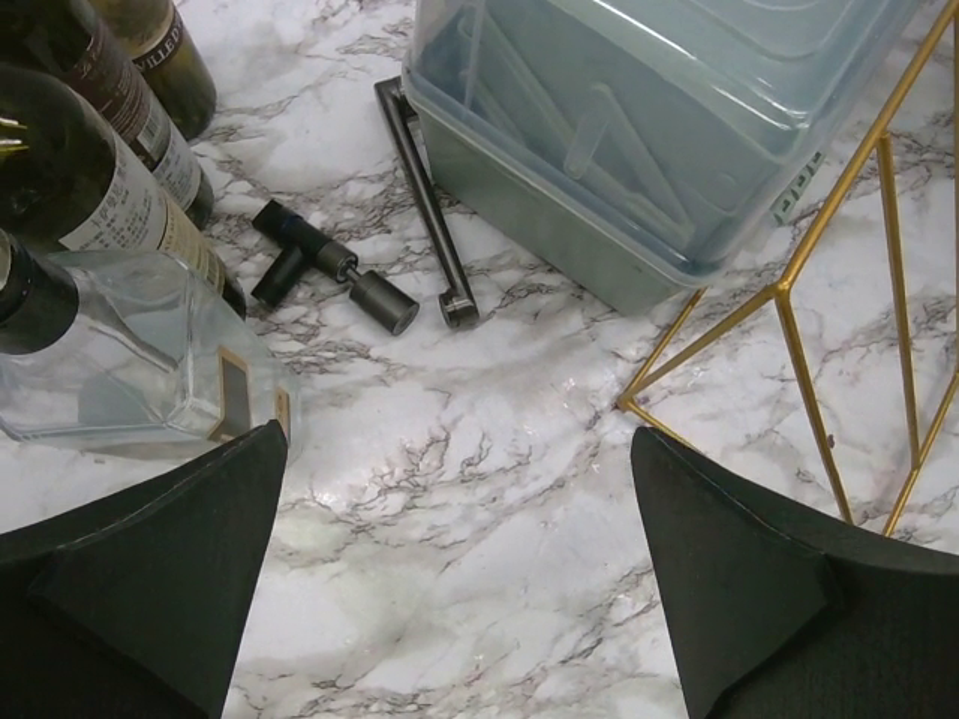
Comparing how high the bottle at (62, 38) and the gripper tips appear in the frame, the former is higher.
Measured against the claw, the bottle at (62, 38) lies left.
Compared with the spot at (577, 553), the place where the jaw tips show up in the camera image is higher.
